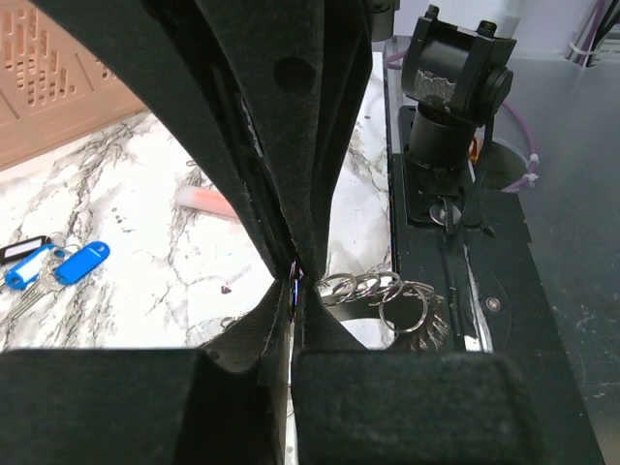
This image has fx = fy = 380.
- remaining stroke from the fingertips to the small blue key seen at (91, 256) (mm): 119
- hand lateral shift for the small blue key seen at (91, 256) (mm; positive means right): -189
